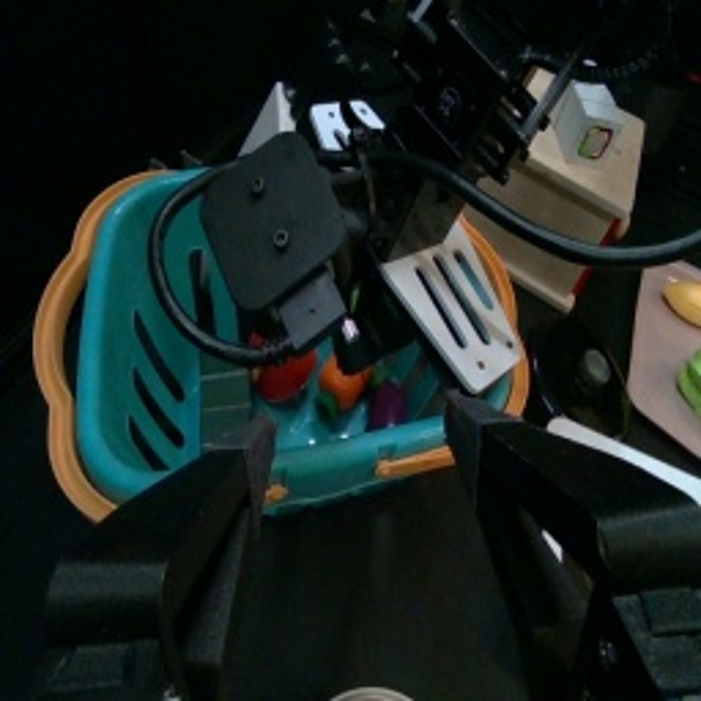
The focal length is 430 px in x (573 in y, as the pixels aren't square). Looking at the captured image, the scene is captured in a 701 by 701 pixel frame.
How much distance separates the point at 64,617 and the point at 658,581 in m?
0.097

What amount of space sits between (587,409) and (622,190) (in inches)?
6.28

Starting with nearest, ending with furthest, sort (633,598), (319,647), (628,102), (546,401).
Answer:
(633,598) < (319,647) < (546,401) < (628,102)

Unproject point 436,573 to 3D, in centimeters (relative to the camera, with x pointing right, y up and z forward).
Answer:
(6.2, -12.1, 31.4)

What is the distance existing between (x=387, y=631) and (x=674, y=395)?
0.345 metres

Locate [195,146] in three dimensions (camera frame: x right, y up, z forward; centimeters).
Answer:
(-16.7, 16.7, 45.8)

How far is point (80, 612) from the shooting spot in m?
0.068

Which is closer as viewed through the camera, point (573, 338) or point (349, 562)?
point (349, 562)

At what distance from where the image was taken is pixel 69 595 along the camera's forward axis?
6.9 cm

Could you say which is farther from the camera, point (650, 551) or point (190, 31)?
point (190, 31)

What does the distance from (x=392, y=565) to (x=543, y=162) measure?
11.95 inches

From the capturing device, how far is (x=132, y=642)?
68mm

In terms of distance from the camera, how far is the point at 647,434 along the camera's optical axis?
401mm

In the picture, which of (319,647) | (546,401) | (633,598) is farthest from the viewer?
(546,401)

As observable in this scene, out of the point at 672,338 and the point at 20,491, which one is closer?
the point at 20,491

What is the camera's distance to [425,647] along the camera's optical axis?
29.1cm

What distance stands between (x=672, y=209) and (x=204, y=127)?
1.978 feet

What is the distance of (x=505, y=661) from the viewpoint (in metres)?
0.294

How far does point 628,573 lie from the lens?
0.232 feet

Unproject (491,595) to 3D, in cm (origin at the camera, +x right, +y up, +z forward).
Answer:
(10.2, -13.3, 31.2)

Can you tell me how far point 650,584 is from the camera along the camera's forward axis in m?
0.071

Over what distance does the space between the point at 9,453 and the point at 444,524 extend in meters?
0.328

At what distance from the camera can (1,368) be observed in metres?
0.331
